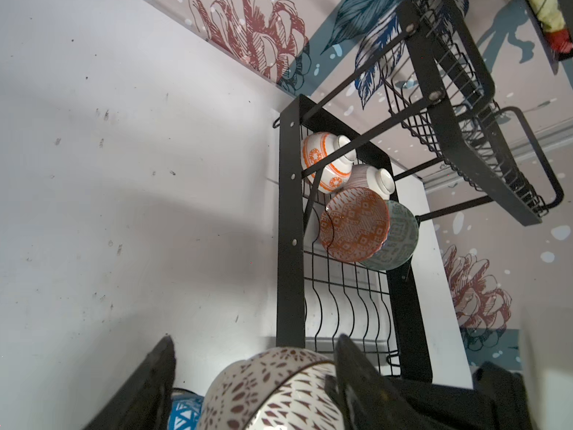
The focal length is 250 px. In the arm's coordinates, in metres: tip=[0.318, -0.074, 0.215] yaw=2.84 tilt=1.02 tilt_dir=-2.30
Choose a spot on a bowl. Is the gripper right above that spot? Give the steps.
Bowl: pixel (272, 386)
Spot straight below the gripper: (136, 334)
Offset right in the image ≈ 0.025 m
Offset up in the image ≈ -0.017 m
Image right, in the arm's axes = (cos(yaw), sin(yaw)) = (cos(2.84), sin(2.84)) = (-0.955, 0.297)
Image up, in the arm's axes = (-sin(yaw), cos(yaw)) = (-0.297, -0.955)
Move = offset right × image right + offset up × image up = 0.025 × (-0.955, 0.297) + (-0.017) × (-0.297, -0.955) = (-0.019, 0.024) m
New position = tip + move = (0.318, -0.074) + (-0.019, 0.024) = (0.299, -0.050) m
Length of the move = √((-0.019)² + 0.024²) = 0.031 m
Lined up (within 0.02 m)? 0.031 ≥ 0.02, so no
